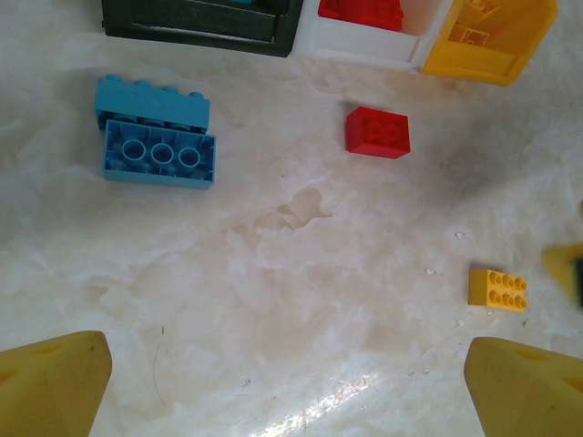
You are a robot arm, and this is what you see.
The TCP reaches the blue brick at x=156, y=132 after a tool-frame translation of 8.0 cm to the left, 2.6 cm up and 14.7 cm forward.
The TCP reaches the red brick at x=378, y=132 after a tool-frame translation of 7.1 cm to the right, 1.1 cm up and 21.8 cm forward.
